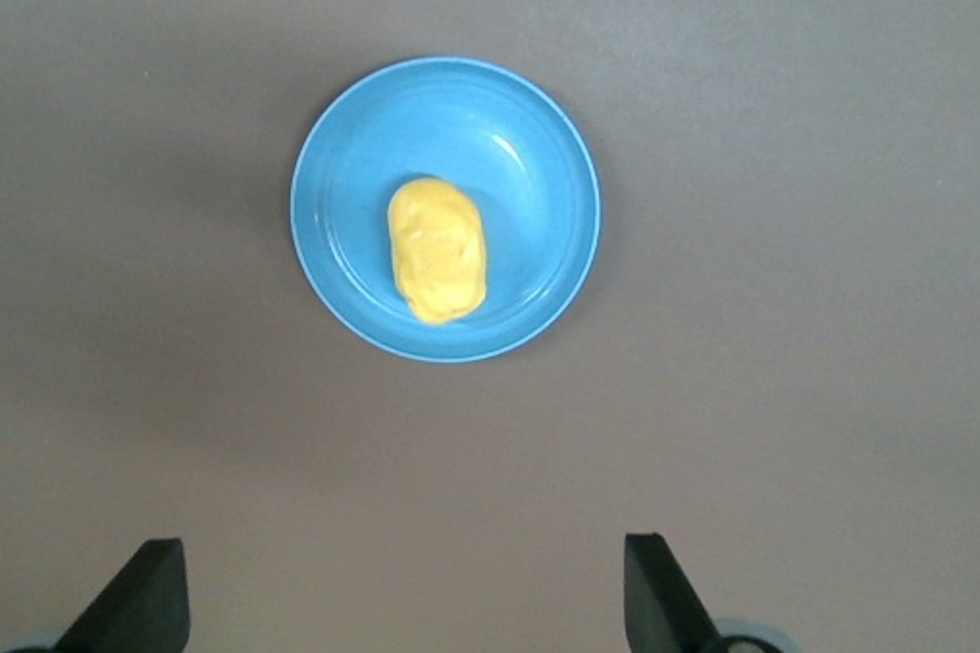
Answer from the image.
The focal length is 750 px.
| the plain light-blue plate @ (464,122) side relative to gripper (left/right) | right |
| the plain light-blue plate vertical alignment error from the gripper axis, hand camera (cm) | up 12.2 |
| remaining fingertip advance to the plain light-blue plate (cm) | 32.8 |
